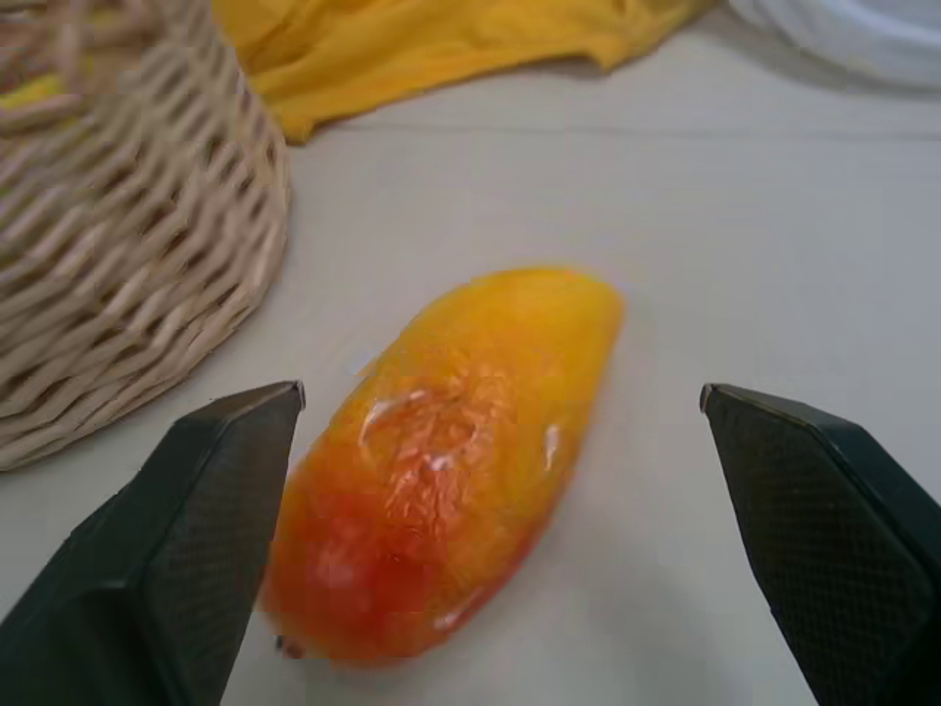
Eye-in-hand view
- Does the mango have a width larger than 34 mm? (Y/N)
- Y.
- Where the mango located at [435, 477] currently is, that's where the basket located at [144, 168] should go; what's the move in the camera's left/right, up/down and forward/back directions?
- Right 78 mm / down 73 mm / back 37 mm.
